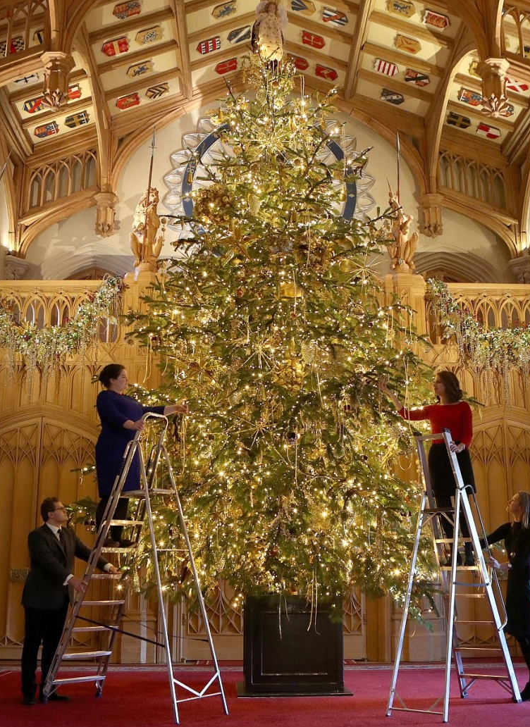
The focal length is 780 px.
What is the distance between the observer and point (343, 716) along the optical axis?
3.85 meters

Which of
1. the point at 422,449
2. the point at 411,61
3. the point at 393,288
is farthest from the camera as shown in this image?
the point at 411,61

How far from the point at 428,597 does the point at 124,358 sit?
176 inches

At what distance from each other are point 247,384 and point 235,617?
3.53 metres

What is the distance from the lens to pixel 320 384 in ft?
16.8

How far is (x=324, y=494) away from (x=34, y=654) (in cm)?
198

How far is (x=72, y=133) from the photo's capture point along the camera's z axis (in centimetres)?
1069

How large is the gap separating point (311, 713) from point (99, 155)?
27.6ft

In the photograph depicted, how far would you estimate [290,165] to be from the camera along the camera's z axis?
18.8 feet

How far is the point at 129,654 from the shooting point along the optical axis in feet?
24.0

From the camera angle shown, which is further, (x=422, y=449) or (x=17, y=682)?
(x=17, y=682)

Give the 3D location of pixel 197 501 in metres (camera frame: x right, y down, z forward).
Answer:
(-0.43, 0.89, 5.01)

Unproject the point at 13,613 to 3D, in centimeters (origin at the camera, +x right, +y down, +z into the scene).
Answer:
(-250, 248, 768)

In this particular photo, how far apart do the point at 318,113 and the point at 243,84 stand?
18.3 ft

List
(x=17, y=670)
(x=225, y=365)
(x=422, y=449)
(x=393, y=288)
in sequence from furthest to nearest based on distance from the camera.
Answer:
(x=393, y=288), (x=17, y=670), (x=225, y=365), (x=422, y=449)

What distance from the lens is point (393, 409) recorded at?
517 cm

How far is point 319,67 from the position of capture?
11.1 meters

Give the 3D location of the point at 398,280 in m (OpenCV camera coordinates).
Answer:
(1.44, -0.90, 8.40)

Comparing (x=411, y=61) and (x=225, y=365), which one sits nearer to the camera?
(x=225, y=365)

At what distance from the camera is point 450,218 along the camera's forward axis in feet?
36.3

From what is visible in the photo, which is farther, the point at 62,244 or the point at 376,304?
the point at 62,244

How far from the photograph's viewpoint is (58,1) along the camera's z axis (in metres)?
7.80

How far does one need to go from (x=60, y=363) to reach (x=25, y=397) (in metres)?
0.50
